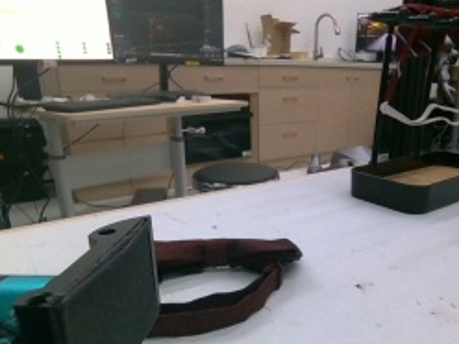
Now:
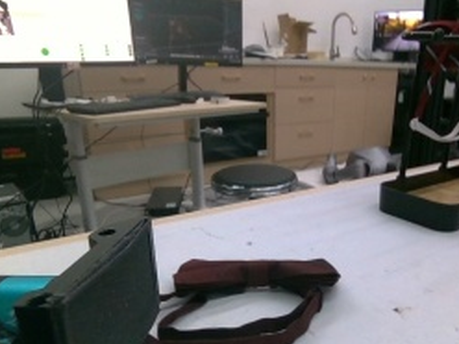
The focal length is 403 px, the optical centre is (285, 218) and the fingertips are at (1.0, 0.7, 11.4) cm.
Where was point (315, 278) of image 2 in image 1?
[274, 254]
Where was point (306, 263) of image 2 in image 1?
[267, 241]
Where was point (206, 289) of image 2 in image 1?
[161, 268]
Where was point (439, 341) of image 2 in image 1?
[399, 314]
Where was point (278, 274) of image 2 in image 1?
[237, 252]
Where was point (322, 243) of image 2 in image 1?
[289, 226]
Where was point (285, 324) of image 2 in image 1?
[239, 298]
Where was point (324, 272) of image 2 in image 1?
[283, 248]
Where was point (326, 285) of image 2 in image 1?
[285, 261]
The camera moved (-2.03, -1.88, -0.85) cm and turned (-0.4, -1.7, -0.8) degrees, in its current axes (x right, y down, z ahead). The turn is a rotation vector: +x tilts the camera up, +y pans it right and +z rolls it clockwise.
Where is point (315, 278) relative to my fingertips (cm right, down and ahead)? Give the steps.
In image 1: (274, 254)
Lens distortion: small
Corrected for the turn = (274, 254) rotated by (0.4, 1.7, 0.8) degrees = (285, 251)
Shift in x = 285 − 315 = -30 px
Pixels from centre = 285 − 285 = 0 px
Depth = (focal length × move right − pixels from centre × move ahead) / shift = (403 × (-2.03) − 0 × (-0.85)) / (-30) = (-818.09 − 0) / (-30) = -818.09 / (-30) = 27.3 cm
Right of the camera = (x − centre x) × depth / focal length = (315 − 285) × 27.3 / 403 = 2.0 cm
Down from the camera = (y − centre y) × depth / focal length = (278 − 218) × 27.3 / 403 = 4.1 cm
From the fingertips = (right, down, depth) − fingertips = (2.0, 4.1, 27.3) − (1.0, 0.7, 11.4) = (1.0, 3.4, 15.9) cm
Between the fingers? no
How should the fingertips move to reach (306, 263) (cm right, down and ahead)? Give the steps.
In image 1: (267, 241)
Lens distortion: small
Corrected for the turn = (267, 241) rotated by (0.4, 1.7, 0.8) degrees = (279, 238)
Shift in x = 279 − 306 = -27 px
Pixels from centre = 279 − 285 = -6 px
Depth = (focal length × move right − pixels from centre × move ahead) / shift = (403 × (-2.03) − (-6) × (-0.85)) / (-27) = (-818.09 − 5.1) / (-27) = -823.19 / (-27) = 30.5 cm
Right of the camera = (x − centre x) × depth / focal length = (306 − 285) × 30.5 / 403 = 1.6 cm
Down from the camera = (y − centre y) × depth / focal length = (263 − 218) × 30.5 / 403 = 3.4 cm
From the fingertips = (right, down, depth) − fingertips = (1.6, 3.4, 30.5) − (1.0, 0.7, 11.4) = (0.6, 2.7, 19.1) cm
Between the fingers? no
